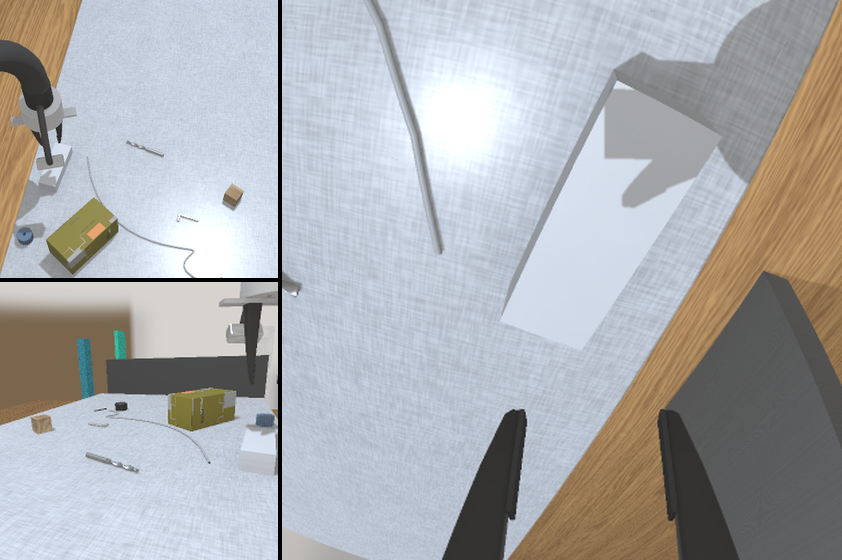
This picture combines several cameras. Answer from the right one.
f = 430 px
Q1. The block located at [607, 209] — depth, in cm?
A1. 15.6 centimeters.

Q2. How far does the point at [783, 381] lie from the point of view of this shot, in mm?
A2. 1001 millimeters.

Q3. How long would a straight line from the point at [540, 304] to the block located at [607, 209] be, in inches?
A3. 2.1 inches.

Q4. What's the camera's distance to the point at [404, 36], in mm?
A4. 145 millimeters.

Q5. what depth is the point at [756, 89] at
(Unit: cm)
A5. 14.8 centimeters.

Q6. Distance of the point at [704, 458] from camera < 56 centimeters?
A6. No.

